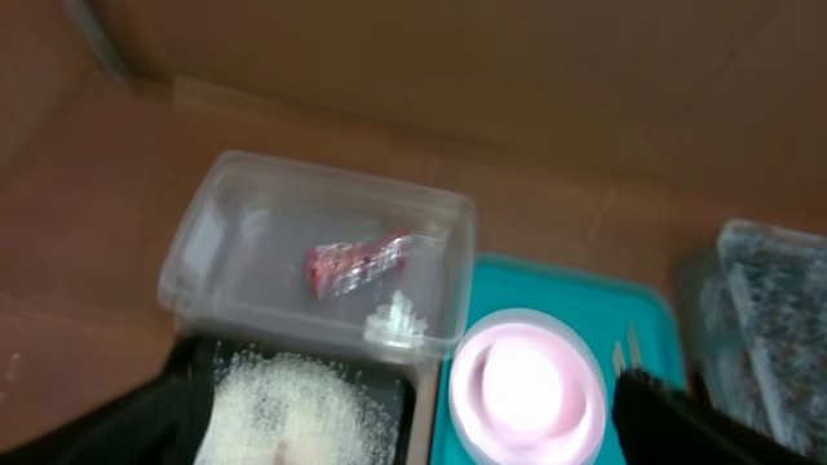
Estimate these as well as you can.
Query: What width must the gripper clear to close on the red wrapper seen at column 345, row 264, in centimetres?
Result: 5.3 centimetres
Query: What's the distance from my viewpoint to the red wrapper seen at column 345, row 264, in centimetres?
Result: 52.5 centimetres
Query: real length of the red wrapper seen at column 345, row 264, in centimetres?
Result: 12.2 centimetres
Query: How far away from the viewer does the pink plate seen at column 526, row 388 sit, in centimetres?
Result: 49.3 centimetres
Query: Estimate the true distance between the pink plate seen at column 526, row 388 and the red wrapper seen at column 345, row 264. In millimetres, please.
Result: 263 millimetres
